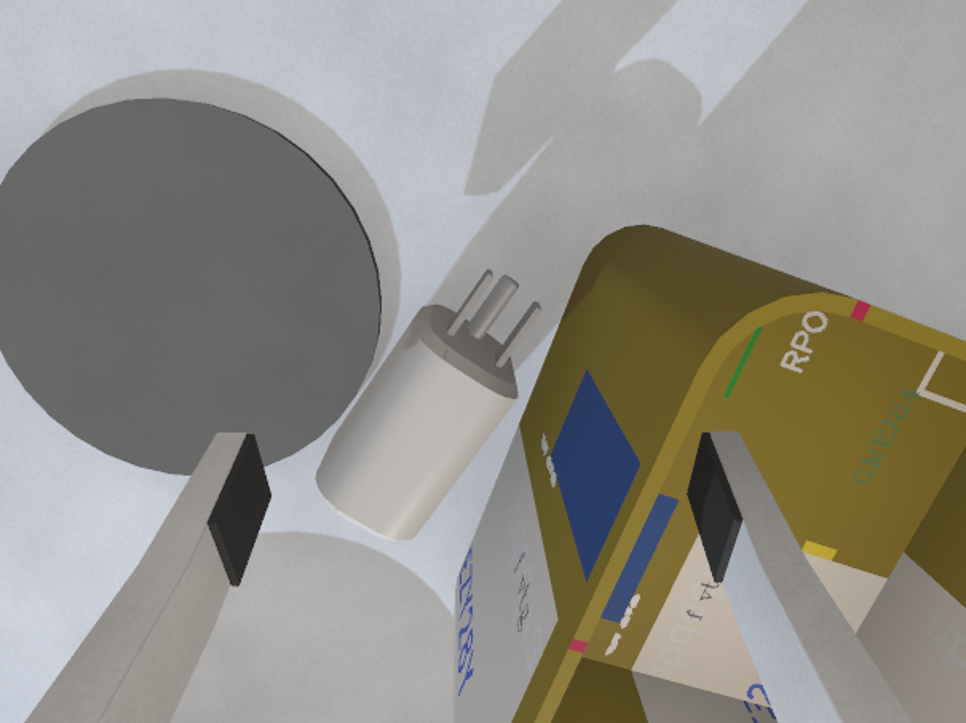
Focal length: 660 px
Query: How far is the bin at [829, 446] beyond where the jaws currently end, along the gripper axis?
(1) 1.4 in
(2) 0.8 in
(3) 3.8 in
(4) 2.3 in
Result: (1)
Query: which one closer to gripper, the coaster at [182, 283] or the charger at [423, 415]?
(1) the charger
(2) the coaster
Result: (1)
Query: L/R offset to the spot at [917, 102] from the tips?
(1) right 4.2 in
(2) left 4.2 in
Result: (1)
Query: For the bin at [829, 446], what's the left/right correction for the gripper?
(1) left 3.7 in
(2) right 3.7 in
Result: (2)
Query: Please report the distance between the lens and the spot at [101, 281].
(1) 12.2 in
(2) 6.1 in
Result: (2)
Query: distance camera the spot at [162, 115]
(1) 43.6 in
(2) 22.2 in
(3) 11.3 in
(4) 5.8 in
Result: (4)
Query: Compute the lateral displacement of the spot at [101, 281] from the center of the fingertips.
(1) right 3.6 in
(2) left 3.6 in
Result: (2)
